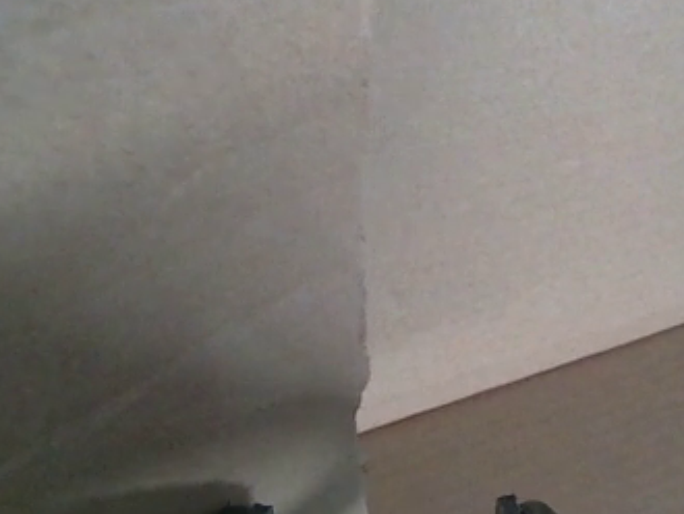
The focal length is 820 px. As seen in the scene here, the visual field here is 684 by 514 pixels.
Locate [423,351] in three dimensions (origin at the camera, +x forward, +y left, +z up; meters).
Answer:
(0.170, -0.017, -0.020)

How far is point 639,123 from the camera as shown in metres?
0.157

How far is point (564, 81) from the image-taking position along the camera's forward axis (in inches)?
5.58

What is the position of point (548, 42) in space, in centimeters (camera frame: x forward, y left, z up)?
(13.4, -3.5, 3.6)

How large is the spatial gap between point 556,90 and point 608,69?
0.44 inches

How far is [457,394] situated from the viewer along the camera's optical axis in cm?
18.4

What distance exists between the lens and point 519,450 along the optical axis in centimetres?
17.7

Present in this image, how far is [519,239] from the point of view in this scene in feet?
0.530

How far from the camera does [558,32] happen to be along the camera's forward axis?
0.441 ft

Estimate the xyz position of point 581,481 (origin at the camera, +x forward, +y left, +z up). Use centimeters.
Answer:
(17.2, -5.2, -4.8)

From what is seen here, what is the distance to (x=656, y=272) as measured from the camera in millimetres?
188

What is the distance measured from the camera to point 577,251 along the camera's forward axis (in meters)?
0.172

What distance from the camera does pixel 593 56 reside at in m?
0.141
